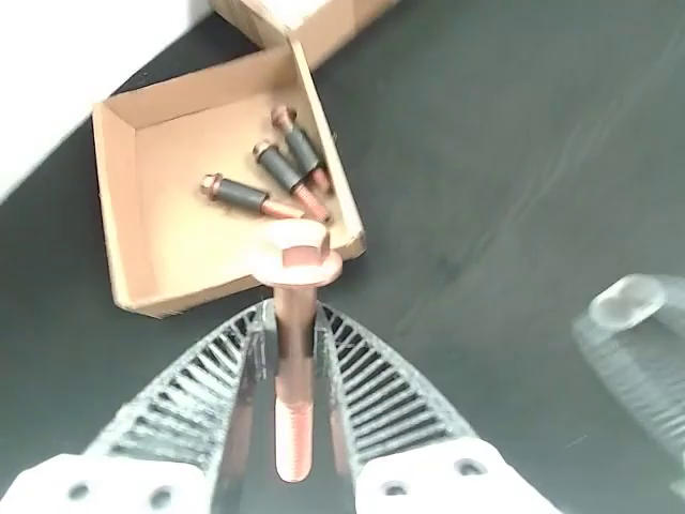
**In this picture, how far from the camera is the cardboard box at 116,193 in inches? Leave out the unit.**
14

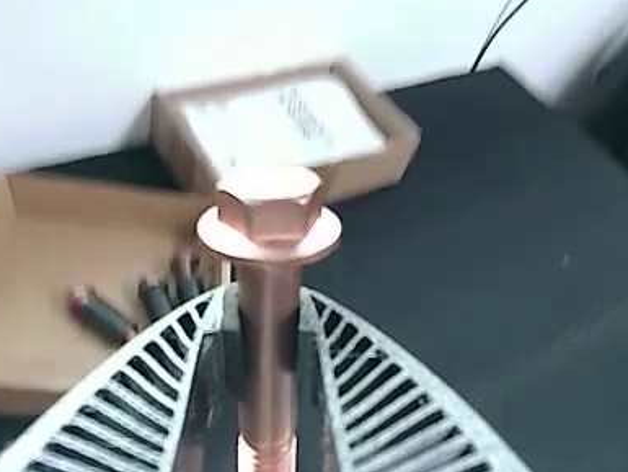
**In this picture, how far from the camera is the copper-coloured bolt at 265,399 in inches? Leave out the unit.**
5

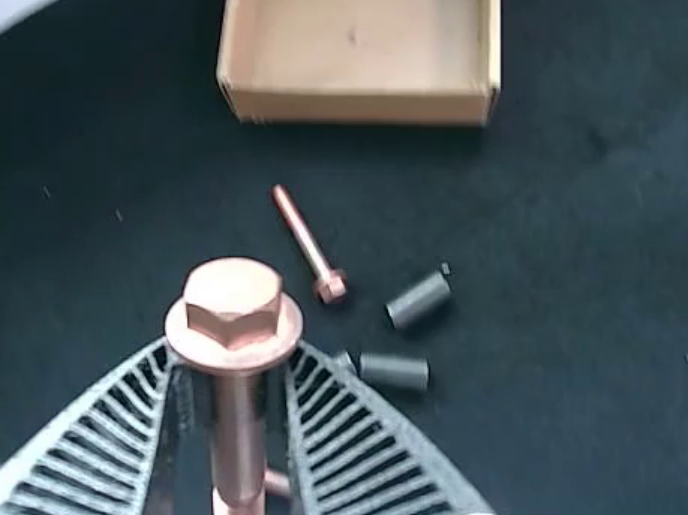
**In this picture, how far from the camera is the bolt at 236,421 in inches? Leave out the unit.**
5

